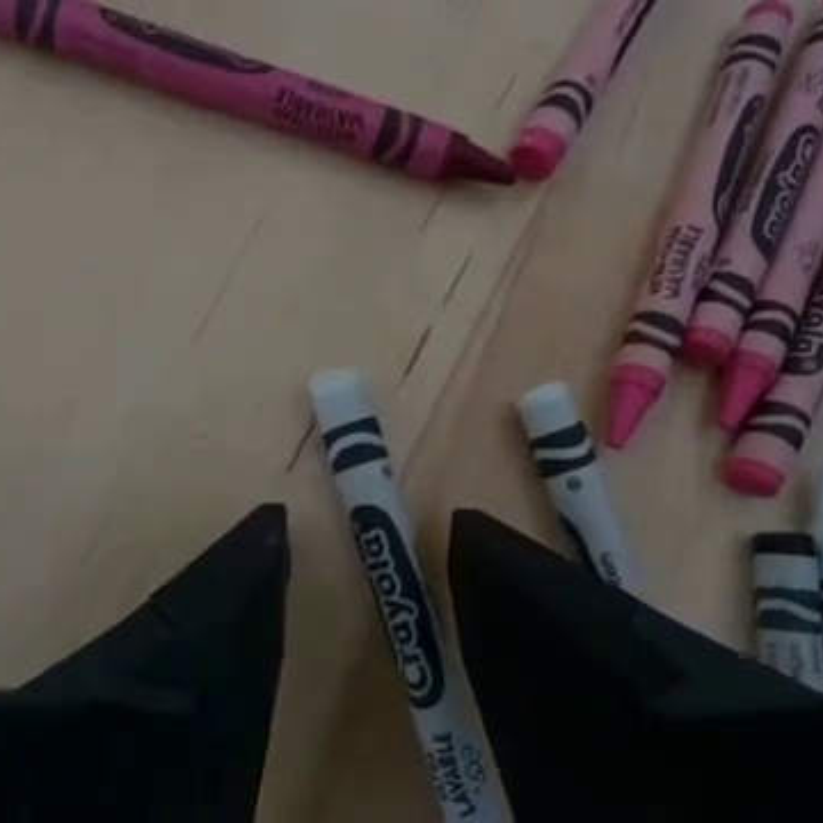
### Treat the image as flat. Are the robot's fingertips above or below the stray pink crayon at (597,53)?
below

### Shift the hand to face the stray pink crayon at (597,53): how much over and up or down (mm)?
right 41, up 71

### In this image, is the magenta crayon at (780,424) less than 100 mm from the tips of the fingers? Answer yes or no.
yes

